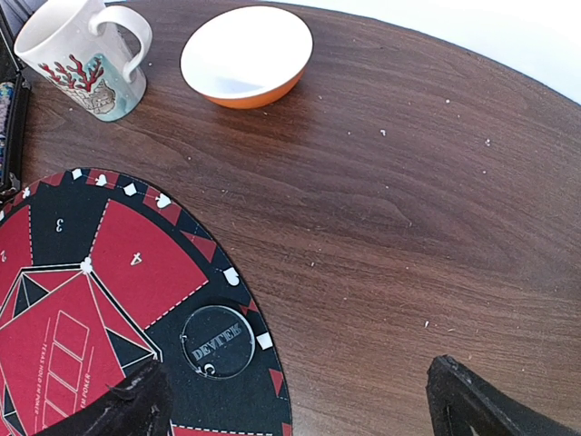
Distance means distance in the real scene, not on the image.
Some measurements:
The distance from point 208,181 to point 524,59 is 39.4 centimetres.
When point 208,181 and point 283,346 are compared by camera distance, the farther is point 208,181.
Of point 145,222 and point 103,420, the more remote from the camera is point 145,222.
The real-world distance between point 167,91 and point 145,222 is approximately 14.7 centimetres.
Of point 167,91 and point 183,279, the one with the larger depth is point 167,91.
